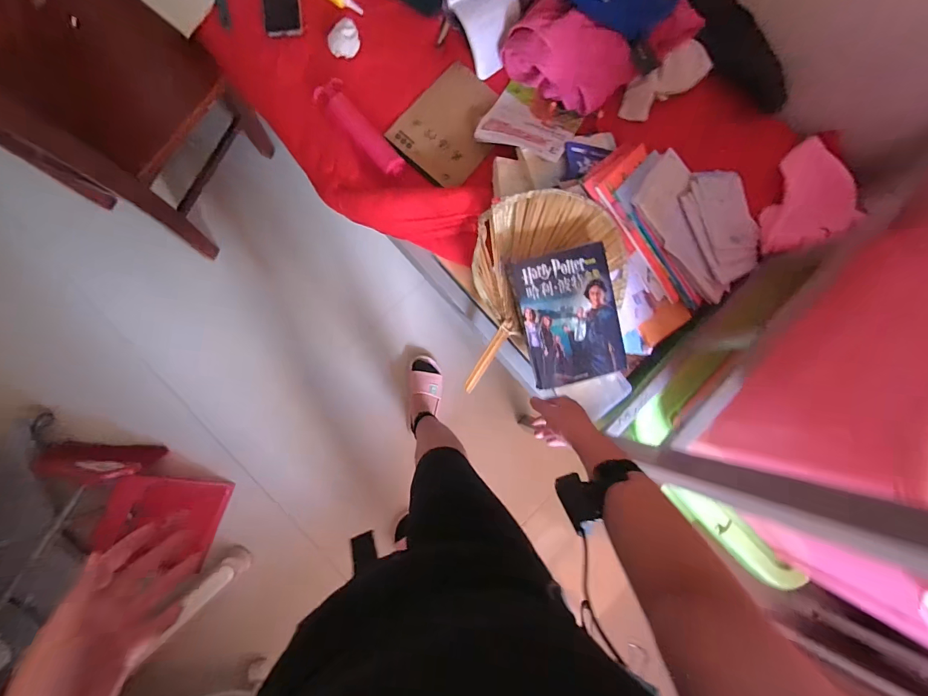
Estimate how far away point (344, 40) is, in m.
0.774
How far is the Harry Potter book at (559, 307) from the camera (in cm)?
75.6
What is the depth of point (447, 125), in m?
0.813
